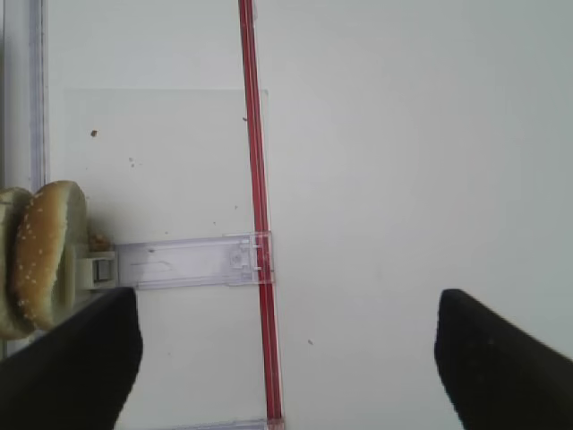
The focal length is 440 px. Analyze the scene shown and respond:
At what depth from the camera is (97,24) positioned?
1.131ft

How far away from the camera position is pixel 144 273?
0.32 m

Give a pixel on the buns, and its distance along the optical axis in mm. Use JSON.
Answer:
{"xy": [45, 252], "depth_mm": 241}

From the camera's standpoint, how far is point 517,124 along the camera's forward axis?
34.5 cm

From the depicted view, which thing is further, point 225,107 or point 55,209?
point 225,107

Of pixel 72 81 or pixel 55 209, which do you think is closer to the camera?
pixel 55 209

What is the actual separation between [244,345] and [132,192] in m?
0.14

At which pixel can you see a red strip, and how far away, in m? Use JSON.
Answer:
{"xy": [260, 270], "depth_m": 0.327}

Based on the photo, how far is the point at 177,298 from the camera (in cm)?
32.4

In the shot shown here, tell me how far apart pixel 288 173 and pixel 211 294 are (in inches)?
4.24

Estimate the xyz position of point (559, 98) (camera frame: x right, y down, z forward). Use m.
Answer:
(0.214, -0.081, 0.349)

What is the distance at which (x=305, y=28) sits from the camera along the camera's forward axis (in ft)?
1.15

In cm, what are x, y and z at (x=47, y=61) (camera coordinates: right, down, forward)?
(-18.6, -10.8, 34.0)

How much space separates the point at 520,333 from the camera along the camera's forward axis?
92 millimetres

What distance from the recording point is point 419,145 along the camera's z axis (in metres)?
0.34

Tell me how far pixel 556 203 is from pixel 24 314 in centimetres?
37.0

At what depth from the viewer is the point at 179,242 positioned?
32.8 cm

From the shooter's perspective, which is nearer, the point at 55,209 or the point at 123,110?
the point at 55,209

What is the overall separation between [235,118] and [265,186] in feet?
0.19
